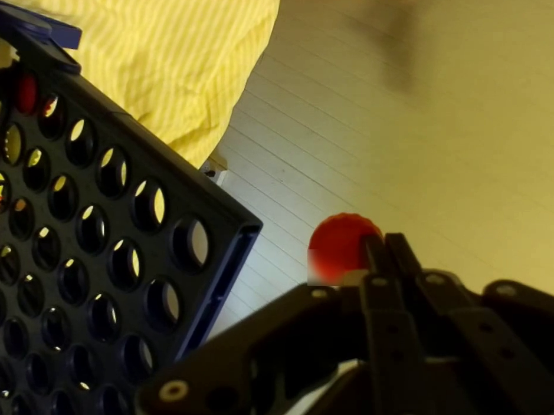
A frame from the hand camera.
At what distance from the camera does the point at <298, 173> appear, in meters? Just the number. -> 1.663
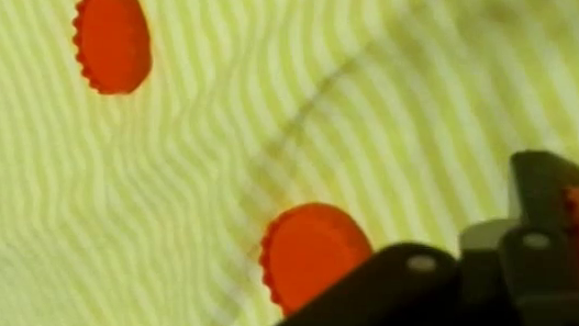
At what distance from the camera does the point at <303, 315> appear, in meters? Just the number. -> 0.111
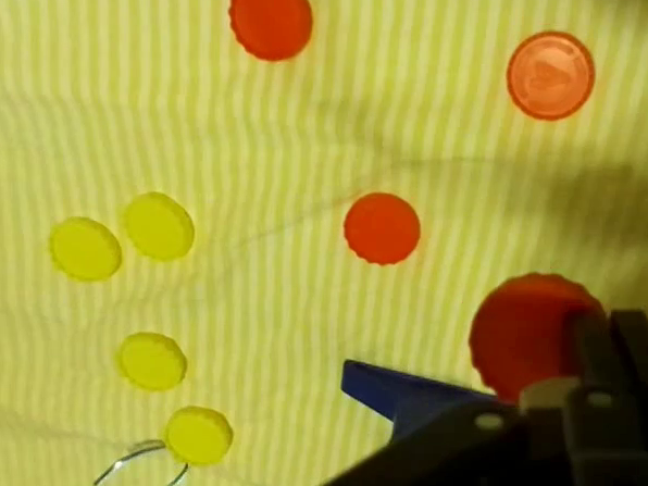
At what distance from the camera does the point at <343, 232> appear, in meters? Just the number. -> 0.343
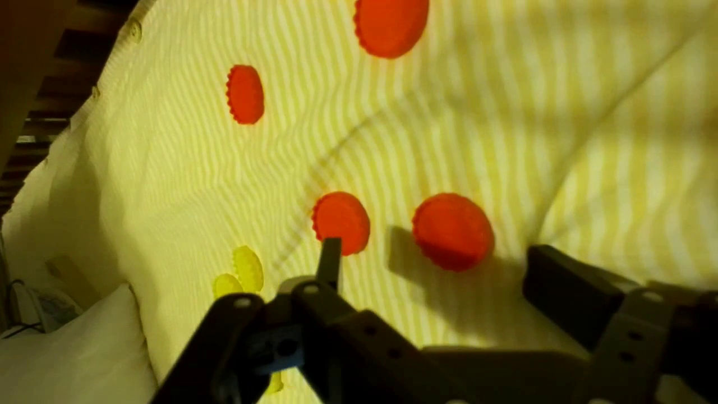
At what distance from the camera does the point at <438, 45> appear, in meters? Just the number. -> 0.146
